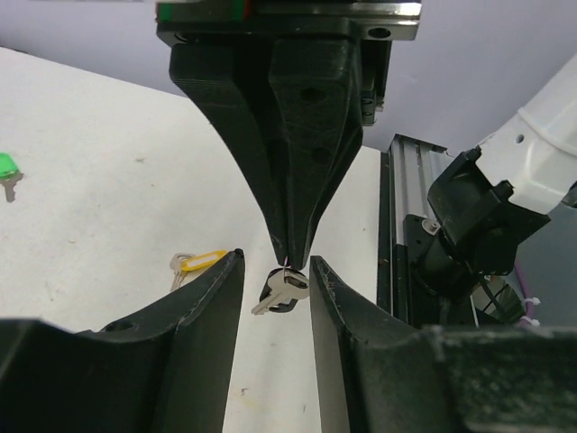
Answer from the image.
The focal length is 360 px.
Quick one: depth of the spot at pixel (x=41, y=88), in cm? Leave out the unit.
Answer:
52.7
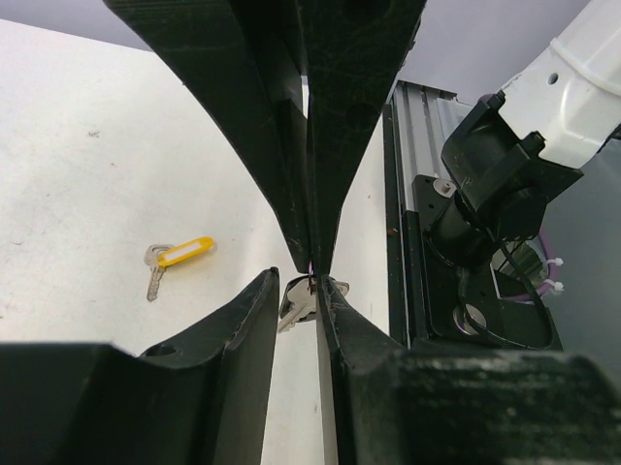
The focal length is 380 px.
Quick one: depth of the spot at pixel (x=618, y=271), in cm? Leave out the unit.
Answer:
41.8
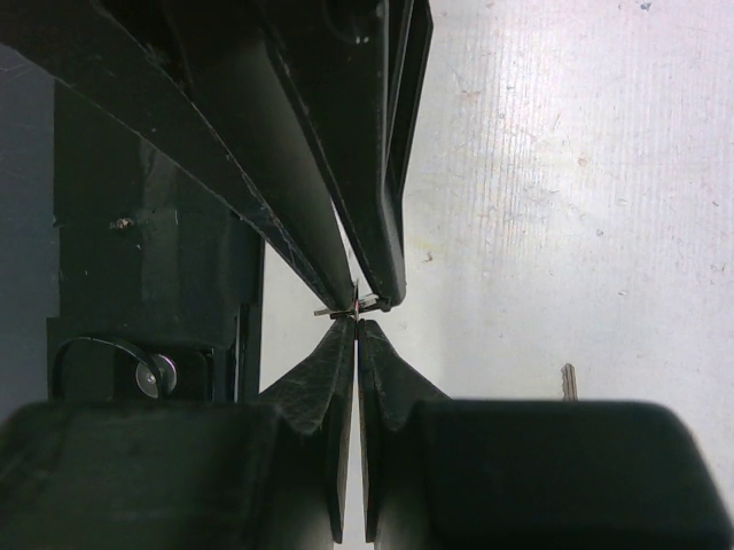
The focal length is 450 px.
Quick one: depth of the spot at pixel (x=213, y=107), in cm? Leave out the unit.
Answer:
7.7
